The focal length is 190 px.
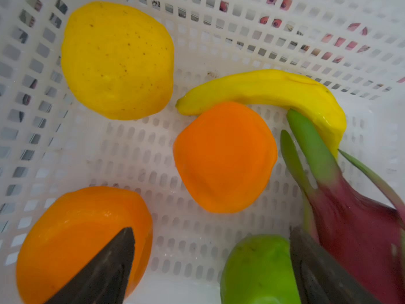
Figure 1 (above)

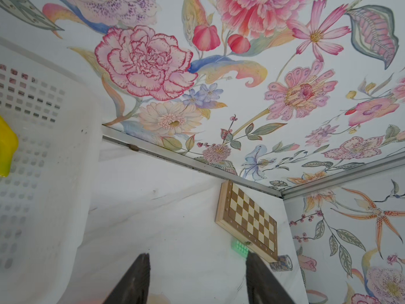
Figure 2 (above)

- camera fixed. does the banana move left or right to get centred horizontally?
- right
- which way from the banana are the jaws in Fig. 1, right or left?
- left
